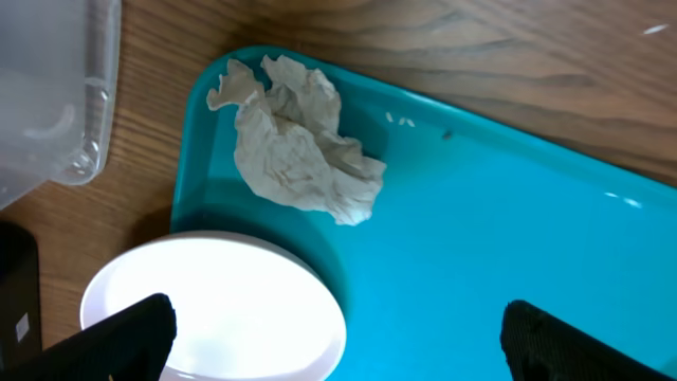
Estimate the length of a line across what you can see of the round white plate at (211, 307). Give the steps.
True span ≈ 17.3 cm
Edge pixels: (80, 306), (339, 306)
Apparent span = 339 − 80 = 259 px
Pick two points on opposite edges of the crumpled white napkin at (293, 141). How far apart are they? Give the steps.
True span ≈ 10.6 cm
Edge pixels: (242, 62), (348, 224)
Apparent span = √((348 − 242)² + (224 − 62)²) = 194 px
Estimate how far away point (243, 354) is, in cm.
28.9
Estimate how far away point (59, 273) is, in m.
0.28
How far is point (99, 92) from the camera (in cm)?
20.5
